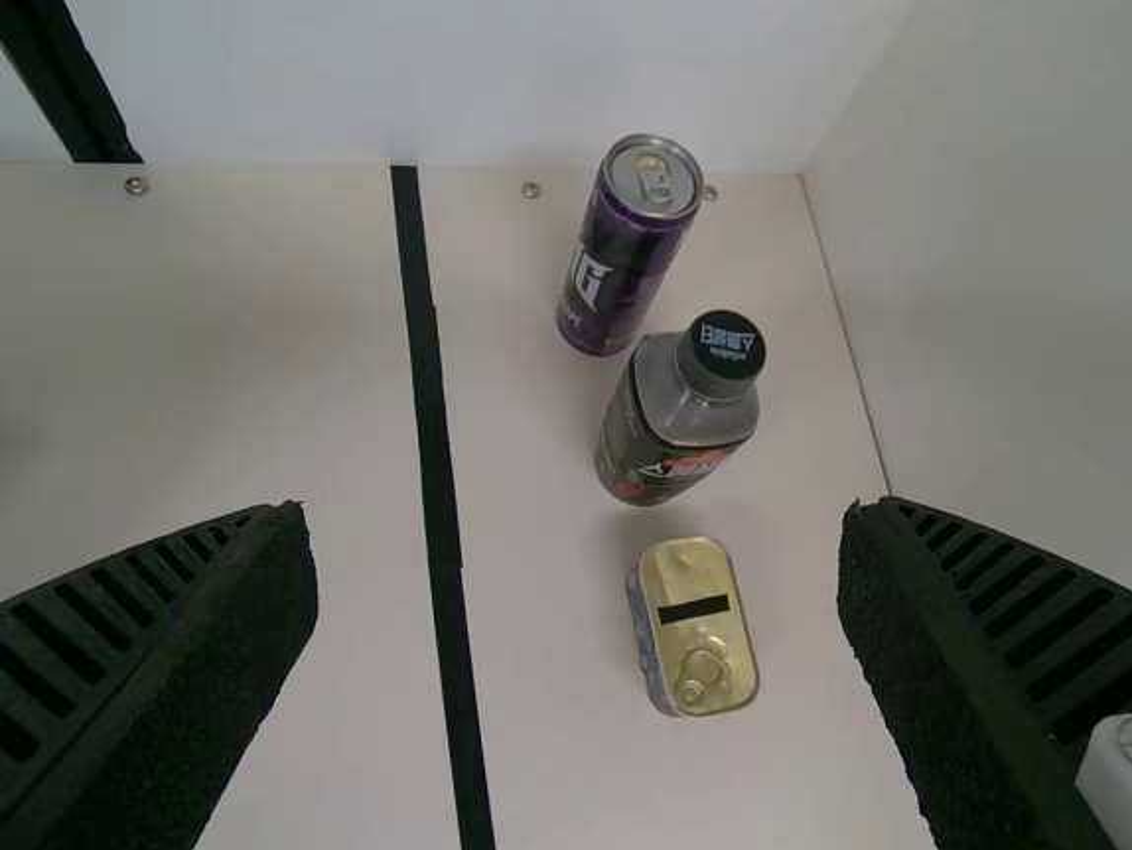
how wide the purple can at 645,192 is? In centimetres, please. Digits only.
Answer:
5.4
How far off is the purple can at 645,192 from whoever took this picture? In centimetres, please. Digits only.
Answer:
40.1
